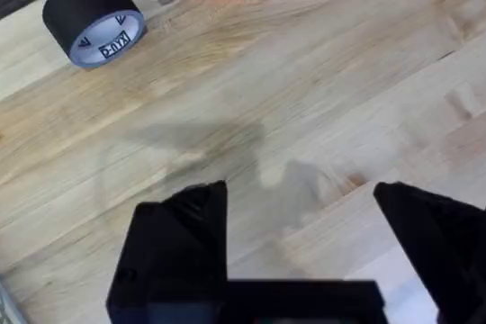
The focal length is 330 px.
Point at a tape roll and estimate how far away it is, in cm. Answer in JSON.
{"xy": [72, 19], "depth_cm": 32.0}
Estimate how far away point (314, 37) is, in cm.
42.2
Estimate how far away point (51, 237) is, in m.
0.404
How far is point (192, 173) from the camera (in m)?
0.413
